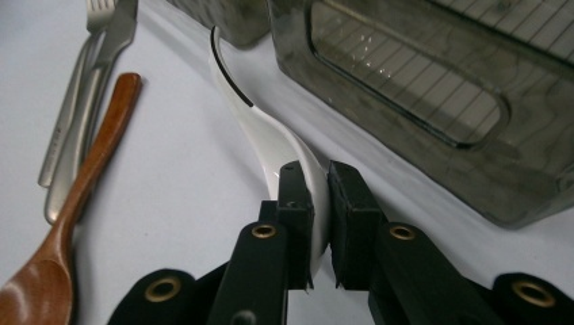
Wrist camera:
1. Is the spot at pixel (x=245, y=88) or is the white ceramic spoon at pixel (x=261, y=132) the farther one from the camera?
The spot at pixel (x=245, y=88).
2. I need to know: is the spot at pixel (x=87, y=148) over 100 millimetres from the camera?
Yes.
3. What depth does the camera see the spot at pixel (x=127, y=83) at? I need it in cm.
About 18.5 centimetres.
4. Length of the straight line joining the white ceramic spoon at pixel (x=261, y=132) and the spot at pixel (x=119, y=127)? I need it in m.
About 0.094 metres.
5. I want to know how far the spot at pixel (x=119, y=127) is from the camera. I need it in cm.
About 17.3 centimetres.
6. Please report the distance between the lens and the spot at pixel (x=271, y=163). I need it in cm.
About 13.3 centimetres.
